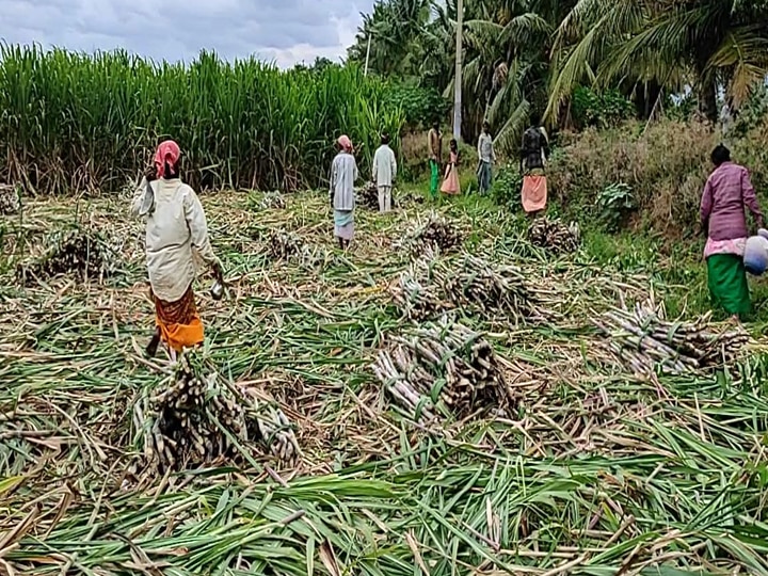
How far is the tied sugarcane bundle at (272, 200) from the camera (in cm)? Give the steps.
Edge pixels: (261, 201), (286, 201)
Actual size: about 33.8 cm
Size in the image = 286 - 261 = 25 px
Focal length: about 740 px
Depth = focal length * actual size / size in the image = 740 * 33.8 / 25 = 1000.5 cm
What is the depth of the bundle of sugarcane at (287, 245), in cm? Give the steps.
Edge pixels: (267, 244), (304, 244)
Actual size: about 34.2 cm
Size in the image = 304 - 267 = 37 px
Depth = focal length * actual size / size in the image = 740 * 34.2 / 37 = 684.0 cm
